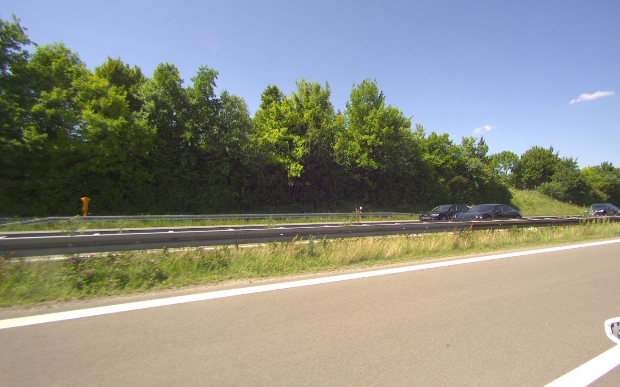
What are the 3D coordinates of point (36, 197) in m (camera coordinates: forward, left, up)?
(23.44, 20.33, -0.09)

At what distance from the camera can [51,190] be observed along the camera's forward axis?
22.4 metres

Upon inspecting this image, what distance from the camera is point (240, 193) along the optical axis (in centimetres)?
3020

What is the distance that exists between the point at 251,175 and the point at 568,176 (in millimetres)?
66177

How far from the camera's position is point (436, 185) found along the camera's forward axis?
4307cm

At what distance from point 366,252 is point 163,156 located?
24.9 m

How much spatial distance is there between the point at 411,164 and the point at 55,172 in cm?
3413

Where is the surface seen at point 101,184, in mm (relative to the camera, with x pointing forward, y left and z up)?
(24572, 16275, 809)

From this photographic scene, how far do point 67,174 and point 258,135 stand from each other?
57.1 feet

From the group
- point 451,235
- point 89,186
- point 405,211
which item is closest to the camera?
point 451,235

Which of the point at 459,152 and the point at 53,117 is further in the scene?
the point at 459,152

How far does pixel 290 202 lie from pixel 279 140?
607 centimetres

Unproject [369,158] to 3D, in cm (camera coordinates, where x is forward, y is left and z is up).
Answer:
(3502, -633, 399)

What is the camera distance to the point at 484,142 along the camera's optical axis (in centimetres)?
4820

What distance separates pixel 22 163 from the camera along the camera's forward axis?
22.6 m

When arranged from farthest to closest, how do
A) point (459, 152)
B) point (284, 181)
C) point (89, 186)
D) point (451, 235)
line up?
point (459, 152)
point (284, 181)
point (89, 186)
point (451, 235)

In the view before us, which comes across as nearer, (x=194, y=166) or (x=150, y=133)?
(x=150, y=133)

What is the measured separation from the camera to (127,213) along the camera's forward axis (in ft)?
71.4

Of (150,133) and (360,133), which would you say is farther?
(360,133)

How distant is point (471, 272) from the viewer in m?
6.29

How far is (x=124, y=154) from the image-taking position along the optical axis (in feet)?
82.3

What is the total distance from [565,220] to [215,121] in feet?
85.0

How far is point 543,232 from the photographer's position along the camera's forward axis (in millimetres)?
12782
